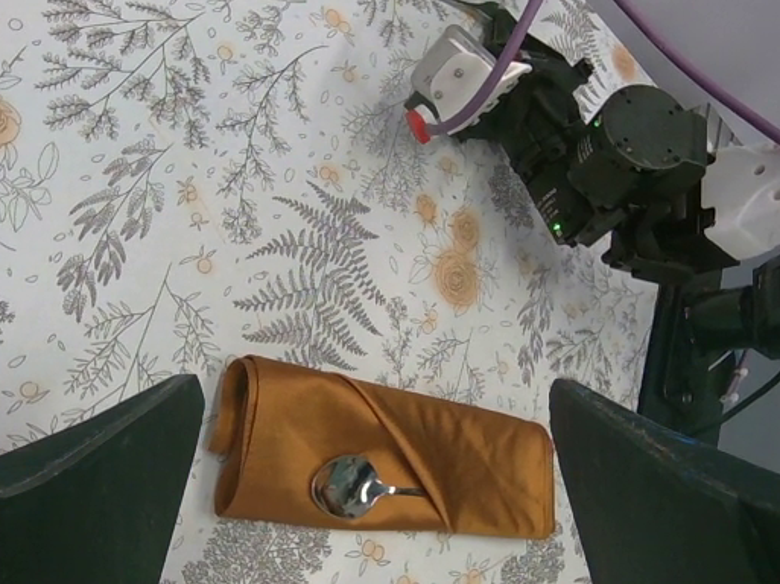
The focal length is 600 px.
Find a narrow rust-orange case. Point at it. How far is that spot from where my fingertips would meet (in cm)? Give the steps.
Where the fingertips would meet: at (373, 391), depth ≈ 14.9 cm
Narrow rust-orange case: at (467, 458), depth ≈ 39.6 cm
Ahead = object depth - fingertip depth = 39.6 - 14.9 = 24.7 cm
Right of the fingertips ≈ 6.0 cm
Down from the fingertips ≈ 7.5 cm
Distance = sqrt(ahead^2 + right^2 + down^2) = sqrt(24.7^2 + 6.0^2 + 7.5^2) = 26.5 cm
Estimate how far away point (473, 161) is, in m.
0.47
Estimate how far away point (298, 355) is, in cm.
35.8
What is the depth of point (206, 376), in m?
0.33
